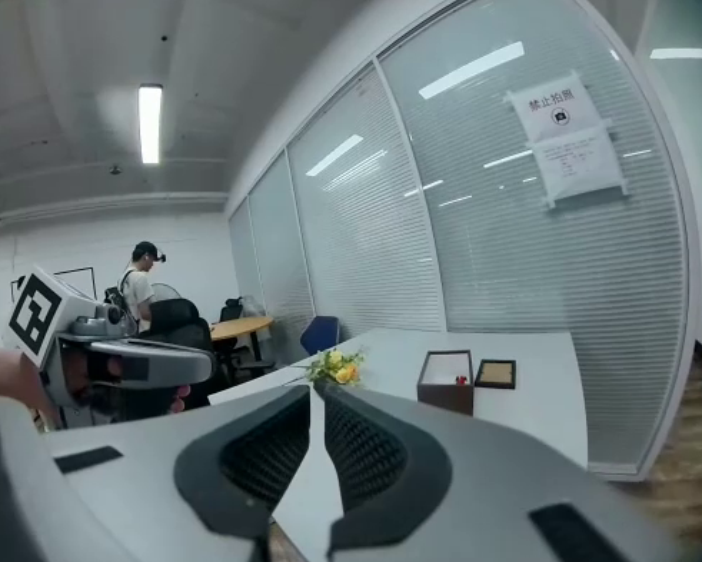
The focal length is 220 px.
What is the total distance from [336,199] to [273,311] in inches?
64.41

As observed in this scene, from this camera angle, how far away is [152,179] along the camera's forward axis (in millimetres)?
2441

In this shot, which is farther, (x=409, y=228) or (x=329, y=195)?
(x=329, y=195)

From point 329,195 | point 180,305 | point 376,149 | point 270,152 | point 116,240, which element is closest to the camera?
point 180,305

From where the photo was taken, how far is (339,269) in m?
1.571

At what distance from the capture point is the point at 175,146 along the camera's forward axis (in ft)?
7.466

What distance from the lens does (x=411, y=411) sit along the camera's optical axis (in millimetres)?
76

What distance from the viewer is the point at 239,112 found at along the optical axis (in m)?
2.265

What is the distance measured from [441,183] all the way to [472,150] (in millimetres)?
211

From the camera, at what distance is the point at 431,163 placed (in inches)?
39.31

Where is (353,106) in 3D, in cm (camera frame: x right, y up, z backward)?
(5.4, 116.6, -123.2)

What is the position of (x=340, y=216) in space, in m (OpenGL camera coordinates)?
(-0.064, 0.451, -1.485)

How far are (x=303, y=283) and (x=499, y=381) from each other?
166.5cm

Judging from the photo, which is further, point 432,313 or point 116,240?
point 116,240

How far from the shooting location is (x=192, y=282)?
10.093ft

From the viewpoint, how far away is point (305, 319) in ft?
6.616

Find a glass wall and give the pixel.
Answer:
[498, 218]

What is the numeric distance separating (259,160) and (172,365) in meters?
2.755
